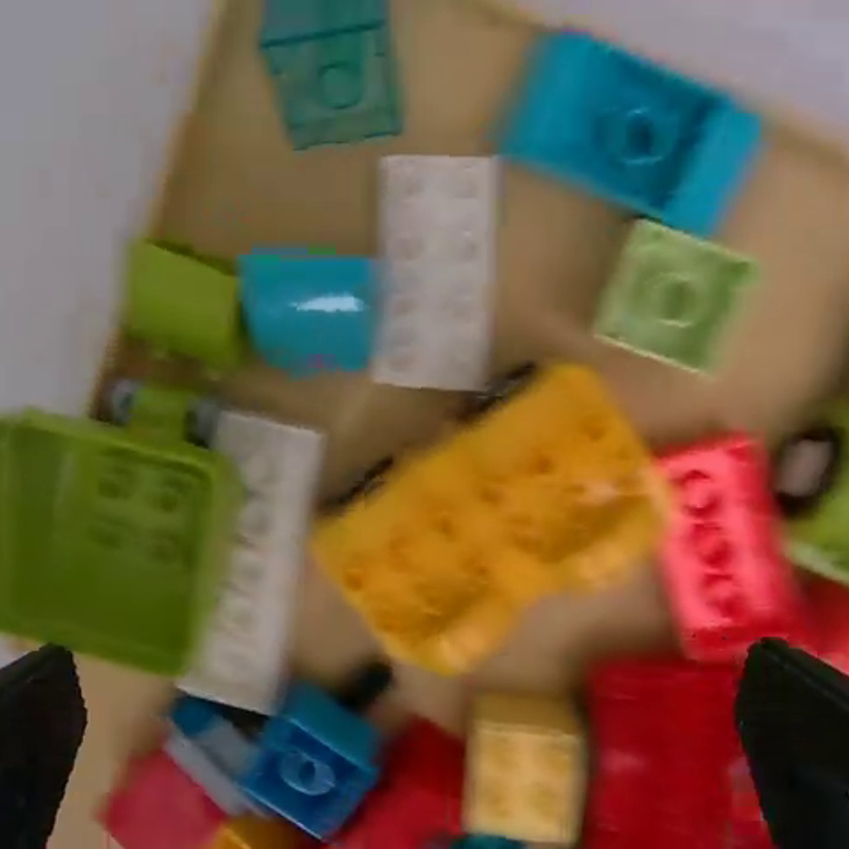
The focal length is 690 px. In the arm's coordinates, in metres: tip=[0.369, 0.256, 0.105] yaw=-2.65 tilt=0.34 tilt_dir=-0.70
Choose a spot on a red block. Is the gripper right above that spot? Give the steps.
Red block: at (733, 591)
Where the gripper would land: (456, 502)
Gap right in the picture: about 0.082 m
Gap up in the picture: about -0.030 m
Picture right, in the arm's axes = (cos(yaw), sin(yaw)) = (cos(-2.65), sin(-2.65)) = (-0.882, -0.472)
Picture up, in the arm's axes = (-sin(yaw), cos(yaw)) = (0.472, -0.882)
Move = gap right * picture right + gap up * picture up = 0.082 * (-0.882, -0.472) + (-0.030) * (0.472, -0.882) = (-0.086, -0.012) m
Goal = tip + move = (0.369, 0.256) + (-0.086, -0.012) = (0.283, 0.244) m
Distance to move = sqrt((-0.086)^2 + (-0.012)^2) = 0.087 m
Lined up (within 0.02 m)? 0.087 >= 0.02, so no
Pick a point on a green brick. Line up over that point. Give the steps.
Green brick: at (673, 296)
Where the gripper would land: (456, 502)
Gap right in the picture: about 0.057 m
Gap up in the picture: about 0.056 m
Picture right, in the arm's axes = (cos(yaw), sin(yaw)) = (cos(-2.65), sin(-2.65)) = (-0.882, -0.472)
Picture up, in the arm's axes = (-sin(yaw), cos(yaw)) = (0.472, -0.882)
Move = gap right * picture right + gap up * picture up = 0.057 * (-0.882, -0.472) + 0.056 * (0.472, -0.882) = (-0.024, -0.076) m
Goal = tip + move = (0.369, 0.256) + (-0.024, -0.076) = (0.345, 0.180) m
Distance to move = sqrt((-0.024)^2 + (-0.076)^2) = 0.080 m
Lined up before the move (within 0.02 m)? 0.080 >= 0.02, so no
